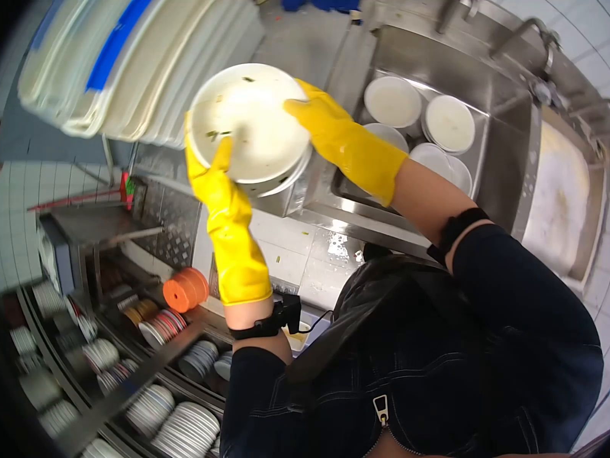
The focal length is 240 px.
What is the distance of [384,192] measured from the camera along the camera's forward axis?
28.7 cm

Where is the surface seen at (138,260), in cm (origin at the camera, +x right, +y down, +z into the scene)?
(-151.8, 30.6, 172.3)

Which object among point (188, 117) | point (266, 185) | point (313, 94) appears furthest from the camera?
point (266, 185)

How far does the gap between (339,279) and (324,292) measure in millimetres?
122

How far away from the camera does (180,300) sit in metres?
1.417

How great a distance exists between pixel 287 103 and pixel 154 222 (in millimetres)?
1795

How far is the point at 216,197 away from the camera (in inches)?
11.97

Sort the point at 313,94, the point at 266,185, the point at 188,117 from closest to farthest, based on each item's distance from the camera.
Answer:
the point at 188,117, the point at 313,94, the point at 266,185

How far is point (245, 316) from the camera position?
329mm

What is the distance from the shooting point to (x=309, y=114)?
31.3 cm

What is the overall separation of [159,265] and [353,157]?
1976mm

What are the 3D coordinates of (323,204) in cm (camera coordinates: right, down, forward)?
(4.2, -5.4, 52.7)

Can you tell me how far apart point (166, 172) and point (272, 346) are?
548 mm

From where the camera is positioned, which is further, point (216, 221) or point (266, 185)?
point (266, 185)

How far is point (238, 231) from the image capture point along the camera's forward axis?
31.6 cm

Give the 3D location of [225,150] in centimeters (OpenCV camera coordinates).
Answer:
(-11.2, -10.5, 29.8)

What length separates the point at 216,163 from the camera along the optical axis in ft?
0.944

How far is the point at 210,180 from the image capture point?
29.4 cm

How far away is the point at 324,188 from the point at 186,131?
324mm

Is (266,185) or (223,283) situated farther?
(266,185)

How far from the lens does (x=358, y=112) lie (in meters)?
0.726

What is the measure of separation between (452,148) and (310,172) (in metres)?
0.483
